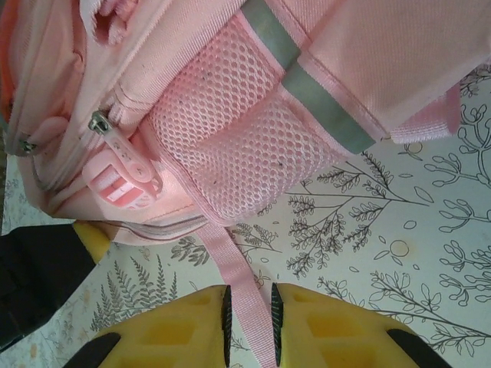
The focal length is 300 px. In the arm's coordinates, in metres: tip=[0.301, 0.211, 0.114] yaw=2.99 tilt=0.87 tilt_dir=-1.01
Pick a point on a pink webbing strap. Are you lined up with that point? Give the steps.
Pink webbing strap: pixel (249, 306)
Spot straight below the gripper: (357, 268)
Offset right in the image ≈ -0.078 m
Offset up in the image ≈ -0.028 m
Image right, in the arm's axes = (cos(yaw), sin(yaw)) = (cos(2.99), sin(2.99)) = (-0.989, 0.151)
Image up, in the arm's axes = (-sin(yaw), cos(yaw)) = (-0.151, -0.989)
Move = offset right × image right + offset up × image up = -0.078 × (-0.989, 0.151) + (-0.028) × (-0.151, -0.989) = (0.081, 0.016) m
Goal = tip + move = (0.301, 0.211) + (0.081, 0.016) = (0.382, 0.227) m
Distance to move = √(0.081² + 0.016²) = 0.083 m
Lined up (within 0.02 m)? 0.083 ≥ 0.02, so no
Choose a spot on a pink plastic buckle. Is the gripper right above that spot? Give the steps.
Pink plastic buckle: pixel (115, 185)
Spot straight below the gripper: (357, 268)
Offset right in the image ≈ -0.086 m
Offset up in the image ≈ 0.046 m
Image right, in the arm's axes = (cos(yaw), sin(yaw)) = (cos(2.99), sin(2.99)) = (-0.989, 0.151)
Image up, in the arm's axes = (-sin(yaw), cos(yaw)) = (-0.151, -0.989)
Move = offset right × image right + offset up × image up = -0.086 × (-0.989, 0.151) + 0.046 × (-0.151, -0.989) = (0.078, -0.058) m
Goal = tip + move = (0.301, 0.211) + (0.078, -0.058) = (0.379, 0.153) m
Distance to move = √(0.078² + (-0.058)²) = 0.097 m
Lined up (within 0.02 m)? 0.097 ≥ 0.02, so no
